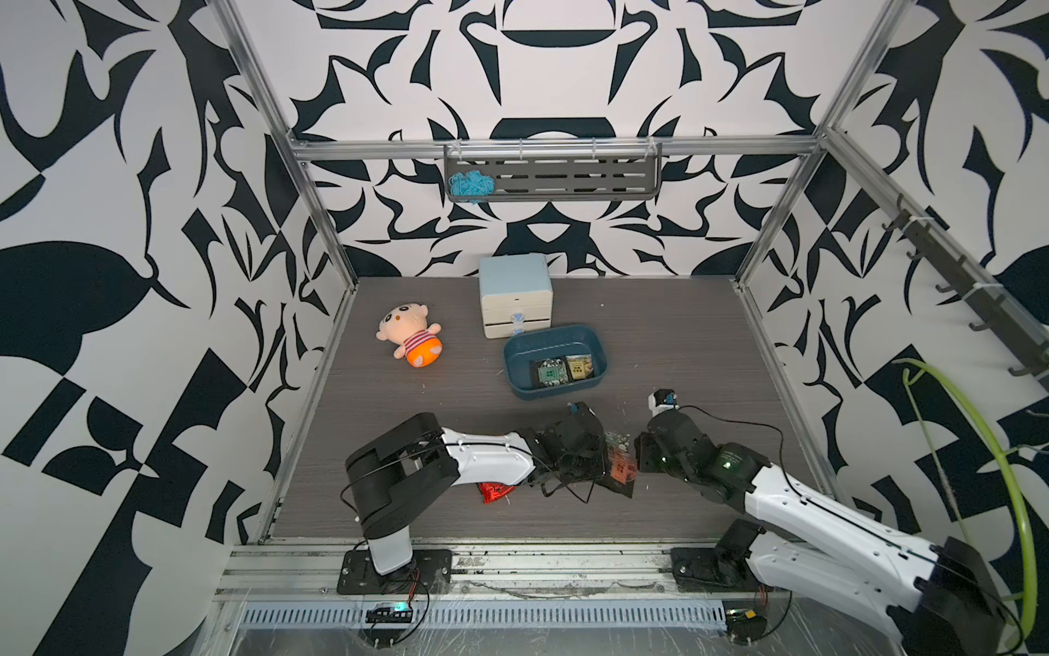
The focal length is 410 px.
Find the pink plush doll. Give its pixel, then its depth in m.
(407, 326), 1.020 m
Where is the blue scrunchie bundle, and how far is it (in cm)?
(475, 182), 92.5 cm
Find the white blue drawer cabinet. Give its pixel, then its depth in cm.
(517, 290), 98.6 cm
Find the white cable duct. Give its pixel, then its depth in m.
(270, 616), 0.714 m
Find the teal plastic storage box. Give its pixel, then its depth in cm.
(563, 357), 104.2 cm
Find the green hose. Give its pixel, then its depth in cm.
(903, 364), 73.5 cm
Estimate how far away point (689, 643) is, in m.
0.689
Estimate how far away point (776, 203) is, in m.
1.063
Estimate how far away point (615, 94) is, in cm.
87.0
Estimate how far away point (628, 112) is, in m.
0.897
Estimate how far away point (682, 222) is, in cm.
113.2
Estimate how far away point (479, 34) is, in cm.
78.1
